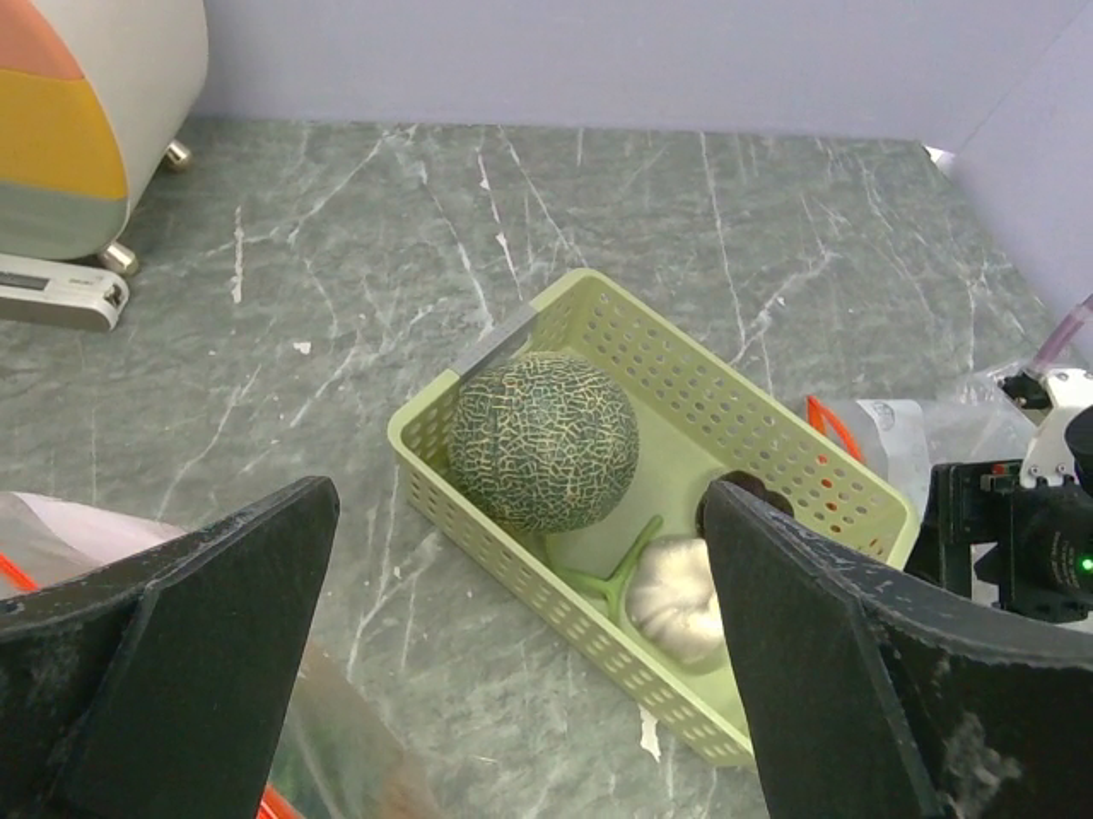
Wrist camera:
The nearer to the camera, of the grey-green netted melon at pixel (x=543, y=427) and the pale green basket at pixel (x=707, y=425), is the grey-green netted melon.
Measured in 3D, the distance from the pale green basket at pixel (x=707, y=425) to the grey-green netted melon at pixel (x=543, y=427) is 18.4 cm.
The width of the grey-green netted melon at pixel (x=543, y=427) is 11.2 cm.
